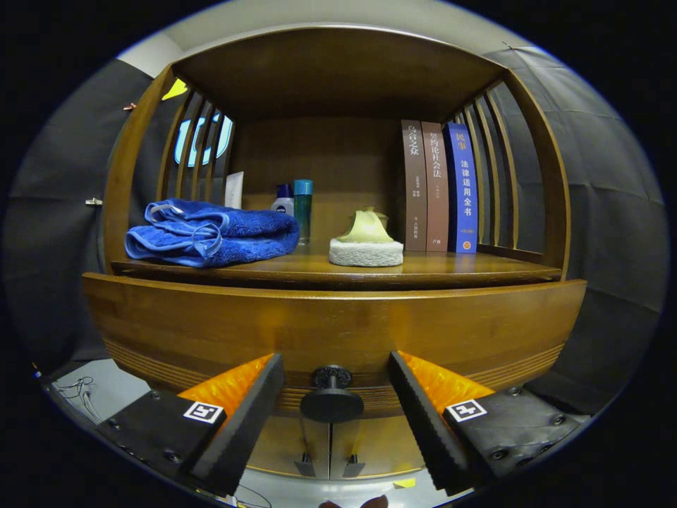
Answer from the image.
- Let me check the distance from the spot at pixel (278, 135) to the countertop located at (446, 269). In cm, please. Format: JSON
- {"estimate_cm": 51.4}
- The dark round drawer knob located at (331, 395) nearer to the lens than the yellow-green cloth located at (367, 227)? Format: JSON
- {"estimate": true}
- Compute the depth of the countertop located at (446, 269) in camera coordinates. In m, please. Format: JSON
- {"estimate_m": 0.189}
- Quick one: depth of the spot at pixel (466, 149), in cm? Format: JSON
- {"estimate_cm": 31.6}
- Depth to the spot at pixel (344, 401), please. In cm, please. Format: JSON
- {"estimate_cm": 9.9}
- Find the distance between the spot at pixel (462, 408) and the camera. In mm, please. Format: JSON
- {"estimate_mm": 59}
